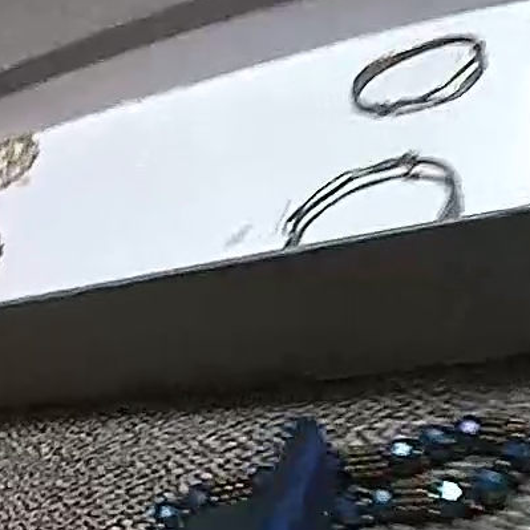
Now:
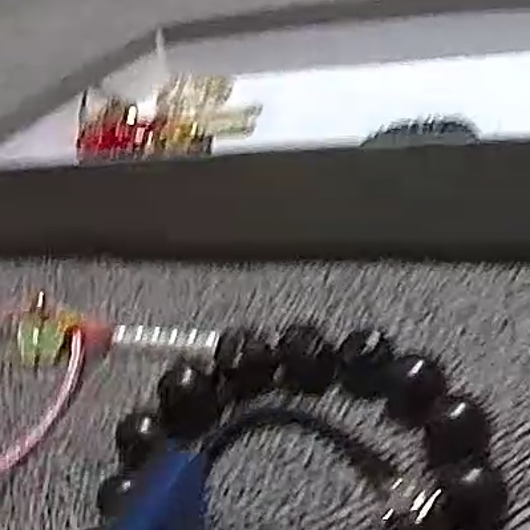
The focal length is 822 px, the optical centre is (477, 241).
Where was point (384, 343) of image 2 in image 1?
out of view
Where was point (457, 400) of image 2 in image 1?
out of view
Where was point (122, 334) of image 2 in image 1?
out of view
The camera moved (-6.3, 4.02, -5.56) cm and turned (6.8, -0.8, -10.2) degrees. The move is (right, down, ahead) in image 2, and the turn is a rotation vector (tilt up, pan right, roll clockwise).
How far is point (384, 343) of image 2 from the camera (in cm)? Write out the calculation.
Match in image 1: out of view, so can't triangulate
Depth by eye ≈ 17.9 cm
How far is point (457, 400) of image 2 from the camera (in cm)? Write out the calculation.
Match in image 1: out of view, so can't triangulate
Depth by eye ≈ 16.2 cm
